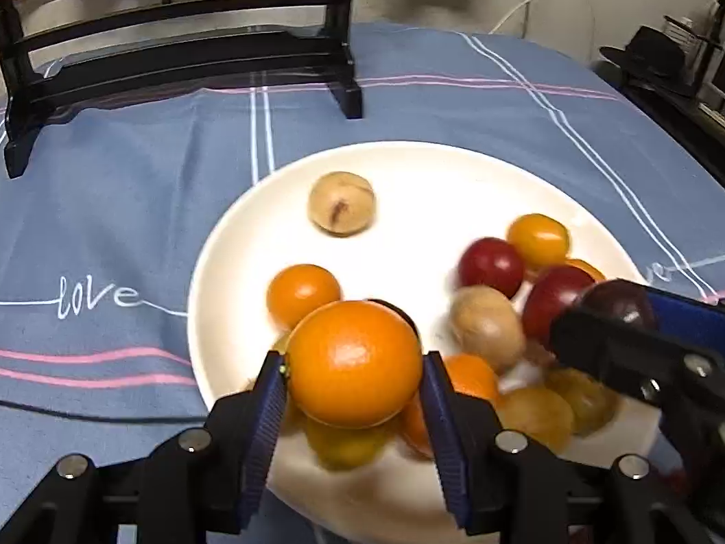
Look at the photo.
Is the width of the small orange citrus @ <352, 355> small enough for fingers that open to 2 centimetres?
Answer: no
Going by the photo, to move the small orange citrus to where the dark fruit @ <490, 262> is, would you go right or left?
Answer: right
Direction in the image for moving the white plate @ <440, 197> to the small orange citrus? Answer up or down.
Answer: down
